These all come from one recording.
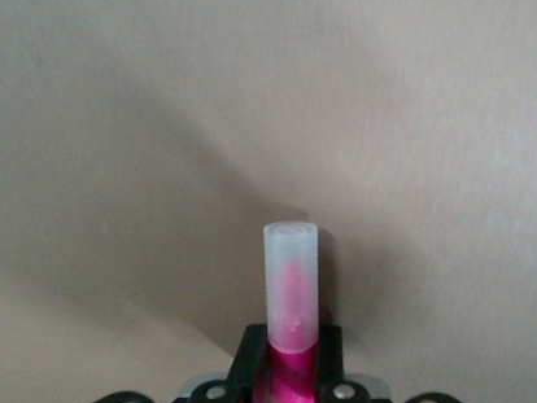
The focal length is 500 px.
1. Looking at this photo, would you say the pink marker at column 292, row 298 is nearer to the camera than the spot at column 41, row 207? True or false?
True
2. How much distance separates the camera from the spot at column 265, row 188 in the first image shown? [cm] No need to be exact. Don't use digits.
Fifteen centimetres
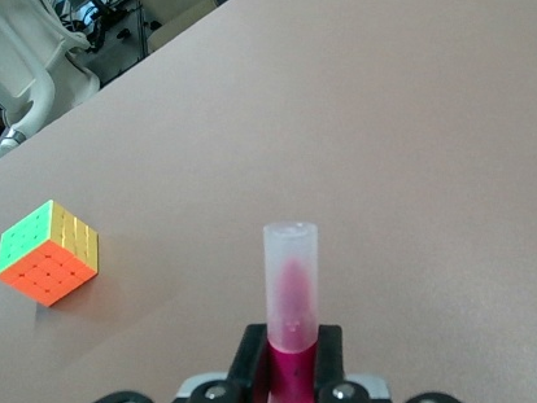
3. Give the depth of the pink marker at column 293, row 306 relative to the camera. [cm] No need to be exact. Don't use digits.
Fourteen centimetres
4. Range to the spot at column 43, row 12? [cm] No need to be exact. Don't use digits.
One hundred fifty-seven centimetres
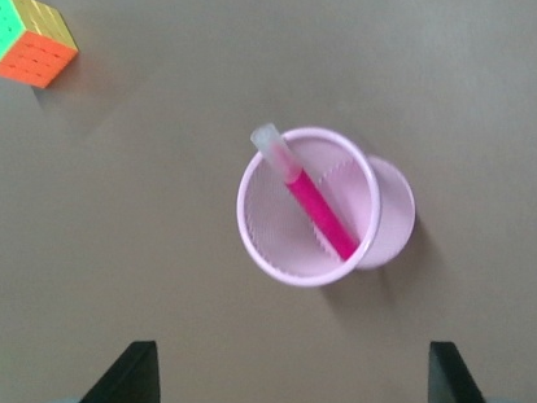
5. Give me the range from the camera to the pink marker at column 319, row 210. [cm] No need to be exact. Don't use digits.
Thirty-two centimetres
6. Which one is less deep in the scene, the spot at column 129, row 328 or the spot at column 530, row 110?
The spot at column 530, row 110
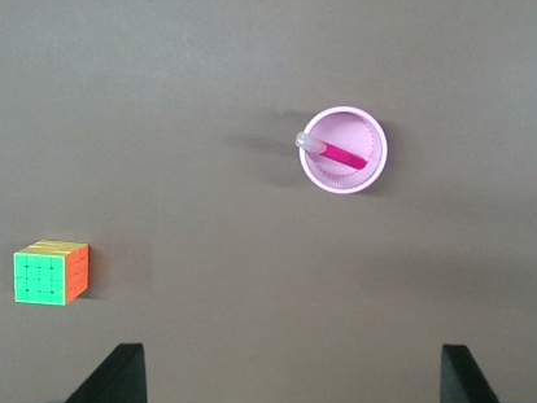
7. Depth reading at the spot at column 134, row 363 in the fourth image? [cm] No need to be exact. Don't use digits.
Fifteen centimetres
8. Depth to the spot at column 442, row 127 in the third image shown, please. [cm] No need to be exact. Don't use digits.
Thirty-four centimetres
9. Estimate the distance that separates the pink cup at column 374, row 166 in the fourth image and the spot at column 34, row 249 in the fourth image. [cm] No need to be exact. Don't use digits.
Forty-one centimetres
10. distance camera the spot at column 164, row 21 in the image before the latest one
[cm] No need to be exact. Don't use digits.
Forty-seven centimetres
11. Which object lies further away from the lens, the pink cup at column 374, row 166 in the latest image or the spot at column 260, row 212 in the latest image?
The spot at column 260, row 212 in the latest image
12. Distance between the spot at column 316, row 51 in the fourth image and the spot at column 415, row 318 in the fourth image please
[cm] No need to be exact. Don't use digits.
Thirty-six centimetres
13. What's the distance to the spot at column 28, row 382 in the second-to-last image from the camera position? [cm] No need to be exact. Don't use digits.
Fifty-three centimetres
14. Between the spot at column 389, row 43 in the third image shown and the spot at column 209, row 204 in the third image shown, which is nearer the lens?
The spot at column 389, row 43 in the third image shown
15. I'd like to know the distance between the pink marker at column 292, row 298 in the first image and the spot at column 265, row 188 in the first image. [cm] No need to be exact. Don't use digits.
Three centimetres
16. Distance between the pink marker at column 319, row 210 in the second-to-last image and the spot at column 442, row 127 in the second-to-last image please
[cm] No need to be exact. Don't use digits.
Eleven centimetres
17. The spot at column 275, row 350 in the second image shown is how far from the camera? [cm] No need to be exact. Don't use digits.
Fifteen centimetres
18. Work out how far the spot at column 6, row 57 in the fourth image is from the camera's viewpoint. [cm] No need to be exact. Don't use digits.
Sixty-three centimetres
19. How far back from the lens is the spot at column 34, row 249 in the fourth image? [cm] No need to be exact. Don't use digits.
Sixty-three centimetres
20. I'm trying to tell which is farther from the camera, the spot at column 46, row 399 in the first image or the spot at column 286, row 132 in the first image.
The spot at column 46, row 399 in the first image
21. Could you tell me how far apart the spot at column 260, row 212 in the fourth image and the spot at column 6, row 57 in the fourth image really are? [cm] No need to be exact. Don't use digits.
Thirty-six centimetres
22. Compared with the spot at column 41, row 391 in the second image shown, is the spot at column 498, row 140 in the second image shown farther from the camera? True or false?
False
